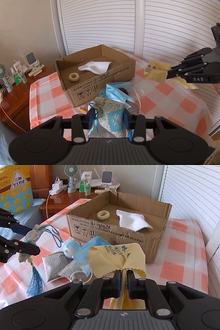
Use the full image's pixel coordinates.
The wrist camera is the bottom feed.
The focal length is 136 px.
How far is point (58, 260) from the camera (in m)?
0.290
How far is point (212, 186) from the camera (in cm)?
40.5
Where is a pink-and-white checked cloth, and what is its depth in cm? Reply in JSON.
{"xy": [183, 262], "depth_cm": 33.1}
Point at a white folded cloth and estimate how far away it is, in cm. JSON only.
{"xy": [133, 222], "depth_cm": 41.9}
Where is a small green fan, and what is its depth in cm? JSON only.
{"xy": [71, 170], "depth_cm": 76.0}
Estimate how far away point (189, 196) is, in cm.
59.5
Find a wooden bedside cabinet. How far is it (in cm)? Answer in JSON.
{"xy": [63, 202], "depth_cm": 70.4}
